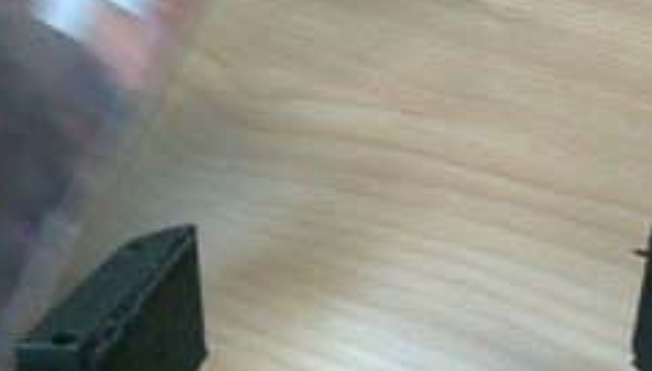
Q1. As seen in the photo, which lies farther from the camera: the surface at (579, 58) or the surface at (208, 80)?
A1. The surface at (208, 80)

Q2. As seen in the photo, which lies farther from the camera: the surface at (443, 58) or the surface at (626, 151)?
A2. The surface at (443, 58)

Q3. As seen in the photo, which lies farther from the camera: the surface at (508, 184) or the surface at (271, 121)?
A3. The surface at (271, 121)

Q4. the camera and the surface at (437, 323) less than 21 cm apart? (yes/no)
A4. Yes

Q5. Checking: how far is the surface at (271, 121) from the surface at (443, 58)?
A5. 5.6 cm

Q6. Measure how far the surface at (626, 151) and the surface at (579, 58) are from each other.
A6. 3.5 cm

Q7. Tell me the distance between the surface at (437, 323) and the surface at (508, 184).
A7. 4.3 cm

